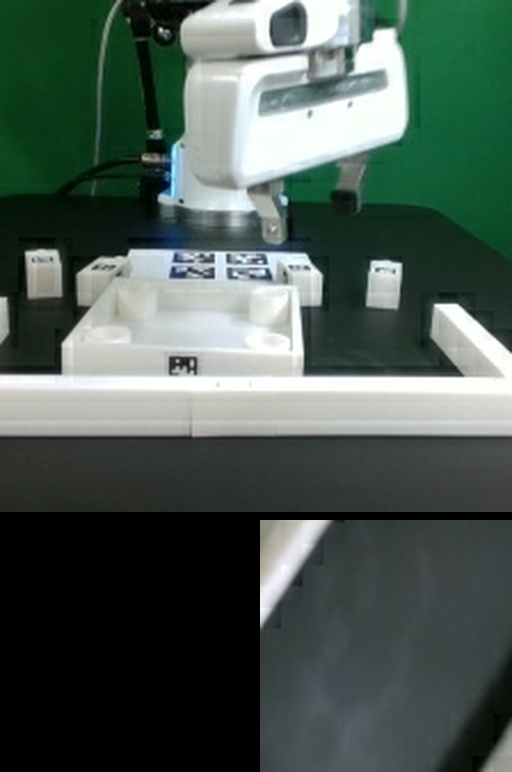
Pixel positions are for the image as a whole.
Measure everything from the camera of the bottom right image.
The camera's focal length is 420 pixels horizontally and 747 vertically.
| range to the spot at pixel 380,680 | 20.4 centimetres. |
| the spot at pixel 446,600 range from camera | 20.2 centimetres. |
| distance the spot at pixel 261,685 to the spot at pixel 362,553 | 5.8 centimetres. |
| viewer distance to the spot at pixel 261,685 | 18.8 centimetres. |
| camera depth of the spot at pixel 369,529 | 18.4 centimetres. |
| camera depth of the spot at pixel 300,632 | 18.7 centimetres. |
| the spot at pixel 263,738 depth (from camera) | 19.5 centimetres. |
